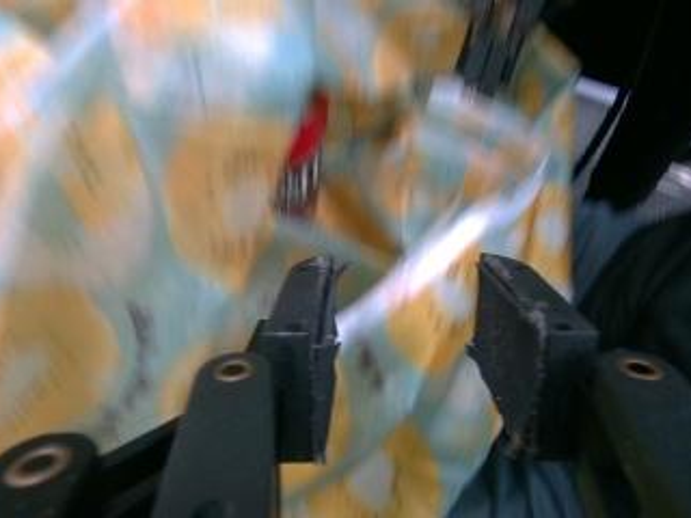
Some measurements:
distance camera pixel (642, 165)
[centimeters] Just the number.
41.7
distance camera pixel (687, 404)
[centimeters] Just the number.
5.8
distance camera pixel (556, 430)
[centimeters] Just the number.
7.5
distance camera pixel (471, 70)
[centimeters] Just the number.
21.1
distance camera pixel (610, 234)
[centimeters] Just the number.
32.6
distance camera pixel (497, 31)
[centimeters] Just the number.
20.4
